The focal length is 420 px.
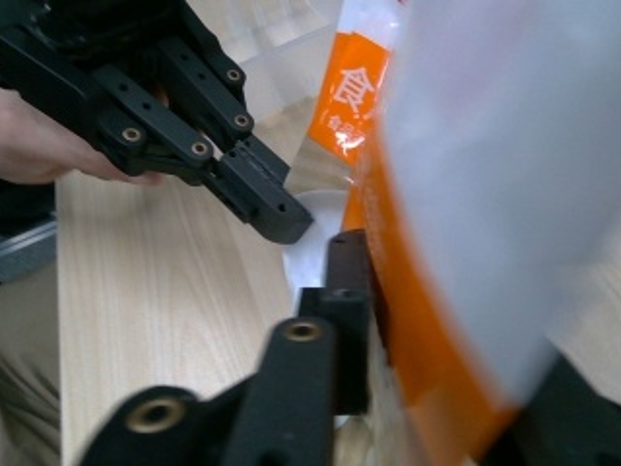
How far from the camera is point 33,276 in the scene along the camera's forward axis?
390 mm

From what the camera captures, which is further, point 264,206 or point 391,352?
point 264,206

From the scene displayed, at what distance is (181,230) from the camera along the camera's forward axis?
0.27 metres

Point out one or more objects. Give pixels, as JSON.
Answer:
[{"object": "bag", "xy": [534, 146]}]

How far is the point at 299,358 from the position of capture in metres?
0.07

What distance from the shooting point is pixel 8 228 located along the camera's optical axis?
1242mm

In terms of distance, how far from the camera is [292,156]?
28.1 cm

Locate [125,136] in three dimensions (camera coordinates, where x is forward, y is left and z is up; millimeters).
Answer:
(156, 66, 34)

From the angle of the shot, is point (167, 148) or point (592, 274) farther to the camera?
point (592, 274)

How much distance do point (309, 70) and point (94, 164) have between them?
0.514 feet

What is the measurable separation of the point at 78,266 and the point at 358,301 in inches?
9.56

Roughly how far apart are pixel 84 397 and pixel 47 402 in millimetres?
172

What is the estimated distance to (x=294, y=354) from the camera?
6.5 centimetres

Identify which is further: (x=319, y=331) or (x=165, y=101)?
(x=165, y=101)

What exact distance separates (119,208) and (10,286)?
18.1cm

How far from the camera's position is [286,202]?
0.16 meters

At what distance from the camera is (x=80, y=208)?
0.30m

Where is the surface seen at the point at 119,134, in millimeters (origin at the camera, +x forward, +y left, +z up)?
(156, 68, 35)
